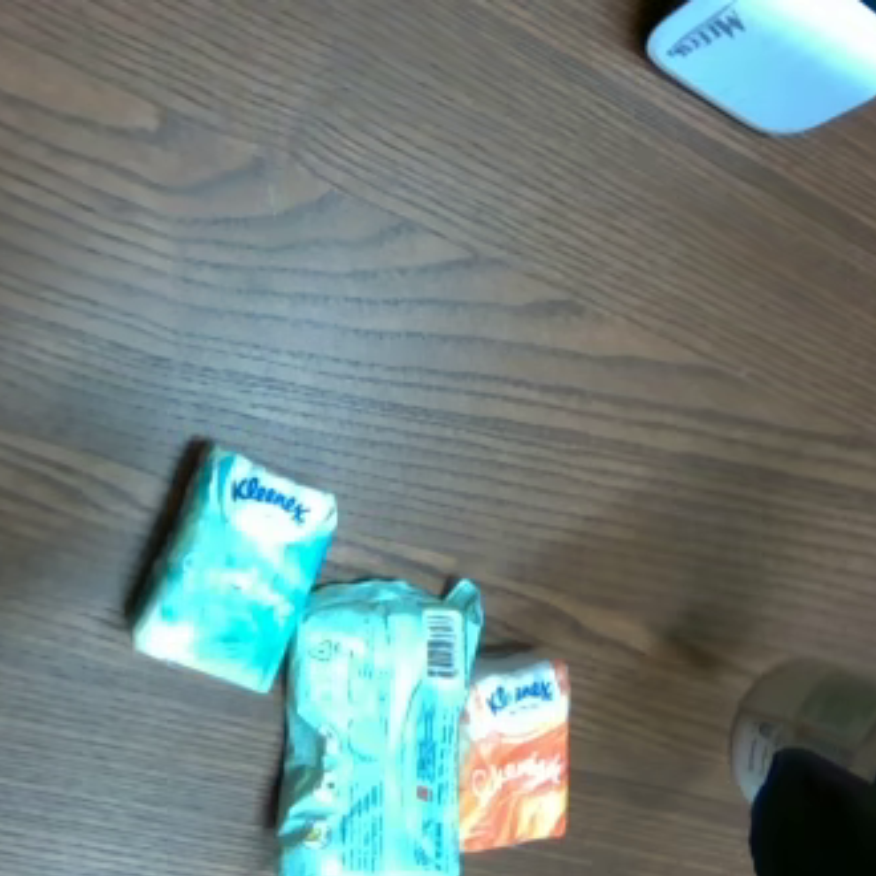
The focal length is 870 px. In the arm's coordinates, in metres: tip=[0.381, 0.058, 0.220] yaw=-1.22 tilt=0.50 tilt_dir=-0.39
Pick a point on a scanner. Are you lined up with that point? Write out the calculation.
Scanner: pixel (787, 41)
Spot straight below the gripper: (119, 513)
Error right in the picture ≈ 0.243 m
Error up in the picture ≈ 0.177 m
Picture right, in the arm's axes = (cos(yaw), sin(yaw)) = (cos(-1.22), sin(-1.22)) = (0.344, -0.939)
Picture up, in the arm's axes = (-sin(yaw), cos(yaw)) = (0.939, 0.344)
Move = error right × picture right + error up × picture up = 0.243 × (0.344, -0.939) + 0.177 × (0.939, 0.344) = (0.250, -0.167) m
Target = tip + move = (0.381, 0.058) + (0.250, -0.167) = (0.631, -0.109) m
Length of the move = √(0.250² + (-0.167)²) = 0.301 m
Lined up (within 0.02 m)? 0.301 ≥ 0.02, so no
